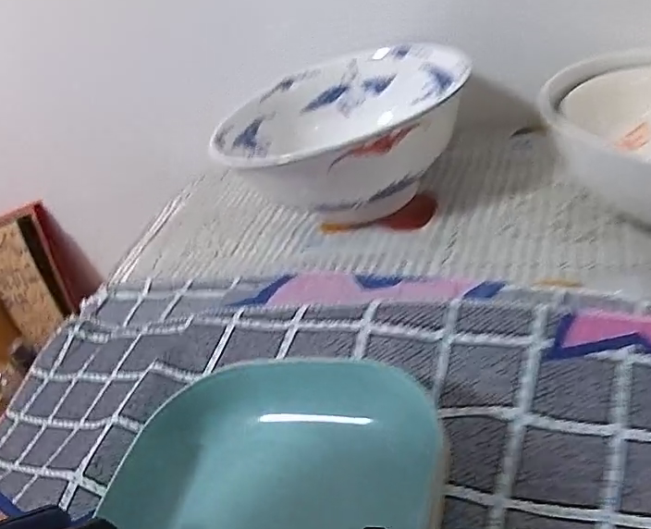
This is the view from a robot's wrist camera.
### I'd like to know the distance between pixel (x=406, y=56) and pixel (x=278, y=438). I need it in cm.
It comes to 31.1 centimetres.

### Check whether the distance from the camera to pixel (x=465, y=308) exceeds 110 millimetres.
Yes

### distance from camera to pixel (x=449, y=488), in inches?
Somewhere near 8.1 inches.

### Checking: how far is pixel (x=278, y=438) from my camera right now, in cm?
The depth is 24.6 centimetres.

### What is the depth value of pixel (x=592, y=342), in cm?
Estimated at 23.5 centimetres.

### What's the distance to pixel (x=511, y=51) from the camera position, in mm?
It's roughly 409 millimetres from the lens.

